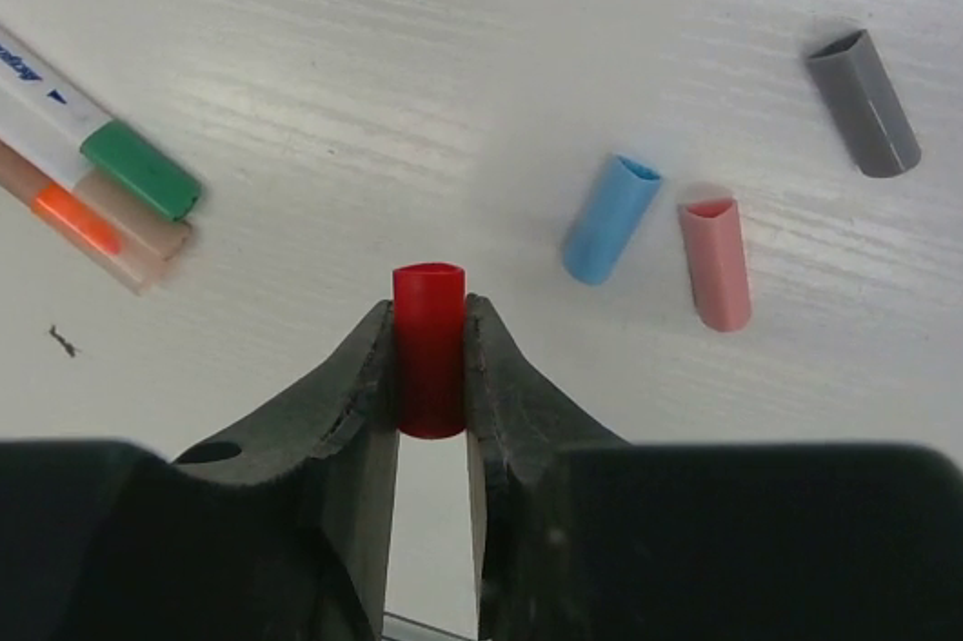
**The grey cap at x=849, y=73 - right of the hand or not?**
yep

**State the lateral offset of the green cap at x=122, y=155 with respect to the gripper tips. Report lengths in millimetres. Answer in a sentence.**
The left/right gap between the gripper fingers and the green cap at x=122, y=155 measures 84 mm left.

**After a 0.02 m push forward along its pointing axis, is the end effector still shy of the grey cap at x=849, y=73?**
yep

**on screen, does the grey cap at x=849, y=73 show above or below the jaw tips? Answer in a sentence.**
In the photo, the grey cap at x=849, y=73 is above the jaw tips.

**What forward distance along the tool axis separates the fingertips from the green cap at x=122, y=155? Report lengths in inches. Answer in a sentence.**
The forward offset of the green cap at x=122, y=155 from the gripper's fingertips along the tool axis is 2.1 in.

